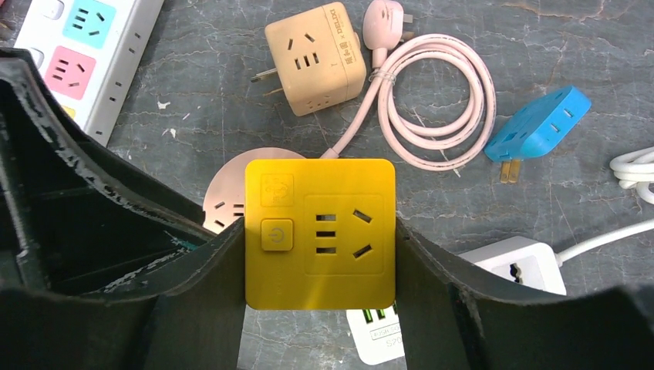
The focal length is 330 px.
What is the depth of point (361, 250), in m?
0.13
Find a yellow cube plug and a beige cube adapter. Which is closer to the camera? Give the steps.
Yellow cube plug: at (320, 177), depth ≈ 12.9 cm
Beige cube adapter: at (315, 58), depth ≈ 22.2 cm
Comparison: 12.9 < 22.2
Closer: yellow cube plug
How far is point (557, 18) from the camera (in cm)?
27.6
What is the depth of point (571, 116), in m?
0.21
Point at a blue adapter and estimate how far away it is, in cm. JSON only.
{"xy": [540, 127], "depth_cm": 20.8}
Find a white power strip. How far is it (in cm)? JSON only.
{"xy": [72, 58], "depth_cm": 25.1}
